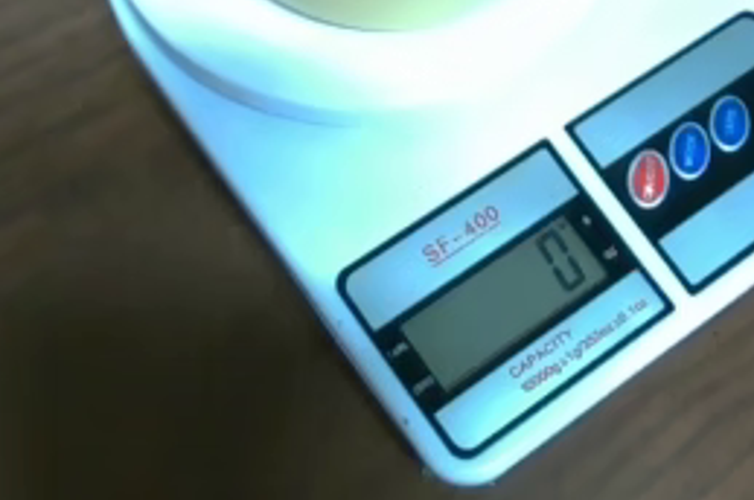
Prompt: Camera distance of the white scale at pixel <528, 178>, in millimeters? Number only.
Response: 244

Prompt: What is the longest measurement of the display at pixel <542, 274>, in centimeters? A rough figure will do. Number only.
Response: 5

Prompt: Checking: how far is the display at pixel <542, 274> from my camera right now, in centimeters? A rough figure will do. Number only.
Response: 24

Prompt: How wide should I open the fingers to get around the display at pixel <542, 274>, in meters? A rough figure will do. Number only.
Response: 0.02

